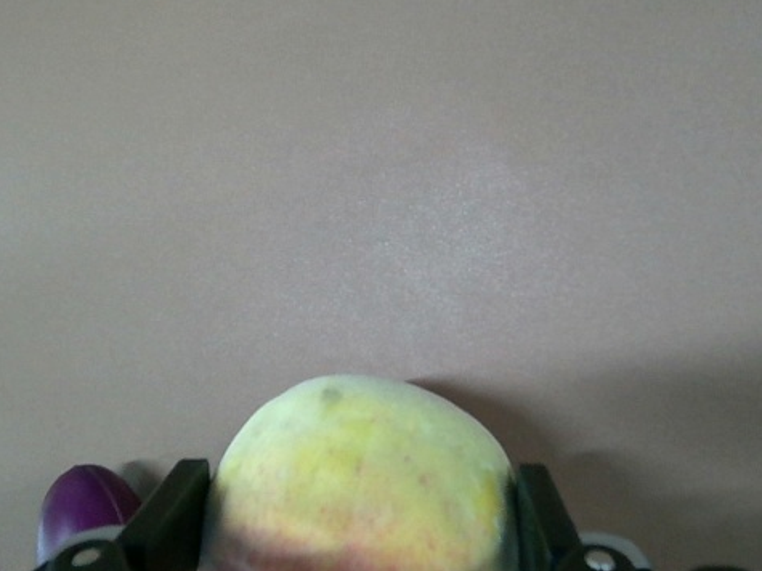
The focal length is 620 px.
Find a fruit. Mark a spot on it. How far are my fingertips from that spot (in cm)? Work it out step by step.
Where the fingertips would meet: pixel (367, 485), depth ≈ 16.4 cm
Fruit: pixel (360, 522), depth ≈ 13.1 cm
Forward = object depth − fingertip depth = 13.1 − 16.4 = -3.3 cm
Right of the fingertips ≈ 0.1 cm
Down from the fingertips ≈ -0.4 cm
Distance = √(forward² + right² + down²) = √((-3.3)² + 0.1² + (-0.4)²) = 3.3 cm
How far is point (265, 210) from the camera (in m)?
0.217
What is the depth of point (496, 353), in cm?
18.8
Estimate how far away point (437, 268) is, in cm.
19.6
